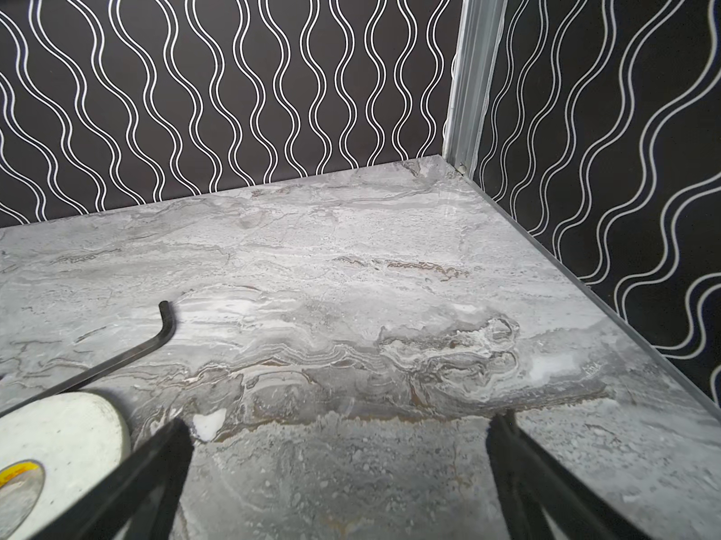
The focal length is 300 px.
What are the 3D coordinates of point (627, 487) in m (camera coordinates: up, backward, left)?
(-0.102, -0.165, -0.133)

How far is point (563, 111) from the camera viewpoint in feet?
1.014

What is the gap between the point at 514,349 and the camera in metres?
0.222

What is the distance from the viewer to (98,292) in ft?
0.888

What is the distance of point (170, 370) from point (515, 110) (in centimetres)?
43.9

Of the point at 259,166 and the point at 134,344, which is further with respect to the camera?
the point at 259,166

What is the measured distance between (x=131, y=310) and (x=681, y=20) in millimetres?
452

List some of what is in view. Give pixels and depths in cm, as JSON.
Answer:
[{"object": "white tape roll", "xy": [28, 453], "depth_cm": 16.6}, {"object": "long black hex key", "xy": [108, 365], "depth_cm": 21.0}]

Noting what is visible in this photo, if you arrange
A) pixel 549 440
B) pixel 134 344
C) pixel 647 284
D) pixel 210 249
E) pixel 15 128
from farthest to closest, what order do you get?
pixel 15 128
pixel 210 249
pixel 647 284
pixel 134 344
pixel 549 440

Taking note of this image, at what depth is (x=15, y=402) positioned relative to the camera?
19.7cm

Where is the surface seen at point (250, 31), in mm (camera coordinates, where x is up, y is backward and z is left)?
(267, -345, 132)

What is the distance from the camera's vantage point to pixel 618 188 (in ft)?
0.885

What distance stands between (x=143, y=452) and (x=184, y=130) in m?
0.425

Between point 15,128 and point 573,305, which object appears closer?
point 573,305

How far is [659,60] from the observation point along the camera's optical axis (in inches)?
8.80

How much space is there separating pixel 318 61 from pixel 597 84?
0.297 m

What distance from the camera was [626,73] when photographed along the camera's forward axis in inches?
9.70

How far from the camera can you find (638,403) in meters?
0.195
